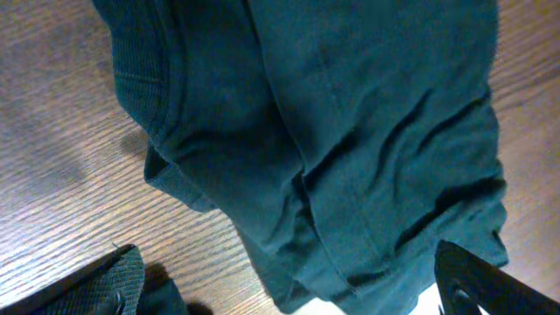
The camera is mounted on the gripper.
<question>The spot at pixel column 182, row 55 — depth? Use inches.</question>
<answer>3.7in</answer>
<question>Find the distance between the spot at pixel column 384, row 47 and the camera. Use inches.</question>
<answer>4.8in</answer>
<question>Guess how far the spot at pixel column 448, row 108 is from the lens. Use inches.</question>
<answer>5.6in</answer>
<question>Find the depth of the spot at pixel column 193, row 163. Use inches.</question>
<answer>4.0in</answer>
<question>how far away is the spot at pixel column 381, row 110 from the spot at pixel column 254, row 122
Use inches.</question>
<answer>2.4in</answer>
<question>Tell me how far into the scene the spot at pixel column 495, row 227 sits, measured from the camera. Use inches.</question>
<answer>7.3in</answer>
<question>which of the spot at pixel column 381, row 110 and the spot at pixel column 254, row 122 does the camera see from farther away</question>
<answer>the spot at pixel column 381, row 110</answer>
